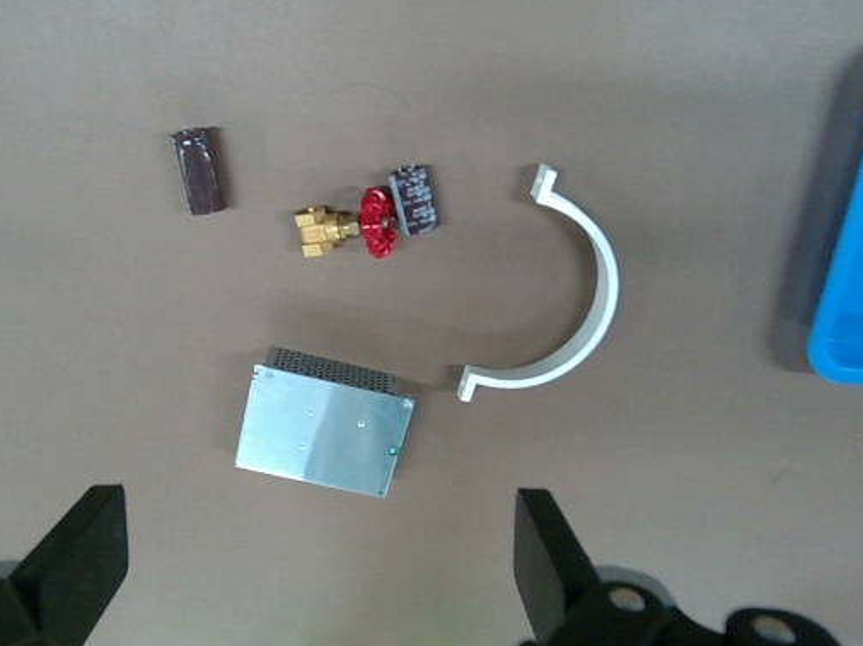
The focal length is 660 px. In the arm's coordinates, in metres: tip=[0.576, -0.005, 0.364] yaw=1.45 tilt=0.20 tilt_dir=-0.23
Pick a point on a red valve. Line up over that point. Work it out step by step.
Red valve: pixel (377, 207)
Spot straight below the gripper: (357, 226)
Offset right in the image ≈ 0.015 m
Offset up in the image ≈ 0.017 m
Image right, in the arm's axes = (cos(yaw), sin(yaw)) = (cos(1.45), sin(1.45)) = (0.121, 0.993)
Image up, in the arm's axes = (-sin(yaw), cos(yaw)) = (-0.993, 0.121)
Move = offset right × image right + offset up × image up = 0.015 × (0.121, 0.993) + 0.017 × (-0.993, 0.121) = (-0.015, 0.017) m
Goal = tip + move = (0.576, -0.005) + (-0.015, 0.017) = (0.561, 0.012) m
Length of the move = √((-0.015)² + 0.017²) = 0.023 m
Already lined up (within 0.02 m)? 0.023 ≥ 0.02, so no
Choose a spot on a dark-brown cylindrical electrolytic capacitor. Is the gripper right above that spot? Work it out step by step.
Dark-brown cylindrical electrolytic capacitor: pixel (195, 144)
Spot straight below the gripper: (357, 226)
Offset right in the image ≈ -0.116 m
Offset up in the image ≈ 0.063 m
Image right, in the arm's axes = (cos(yaw), sin(yaw)) = (cos(1.45), sin(1.45)) = (0.121, 0.993)
Image up, in the arm's axes = (-sin(yaw), cos(yaw)) = (-0.993, 0.121)
Move = offset right × image right + offset up × image up = -0.116 × (0.121, 0.993) + 0.063 × (-0.993, 0.121) = (-0.077, -0.108) m
Goal = tip + move = (0.576, -0.005) + (-0.077, -0.108) = (0.499, -0.113) m
Length of the move = √((-0.077)² + (-0.108)²) = 0.133 m
Lined up (within 0.02 m)? 0.133 ≥ 0.02, so no
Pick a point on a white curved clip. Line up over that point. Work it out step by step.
White curved clip: pixel (585, 340)
Spot straight below the gripper: (357, 226)
Offset right in the image ≈ 0.179 m
Offset up in the image ≈ -0.097 m
Image right, in the arm's axes = (cos(yaw), sin(yaw)) = (cos(1.45), sin(1.45)) = (0.121, 0.993)
Image up, in the arm's axes = (-sin(yaw), cos(yaw)) = (-0.993, 0.121)
Move = offset right × image right + offset up × image up = 0.179 × (0.121, 0.993) + (-0.097) × (-0.993, 0.121) = (0.118, 0.166) m
Goal = tip + move = (0.576, -0.005) + (0.118, 0.166) = (0.694, 0.161) m
Length of the move = √(0.118² + 0.166²) = 0.204 m
Already lined up (within 0.02 m)? 0.204 ≥ 0.02, so no
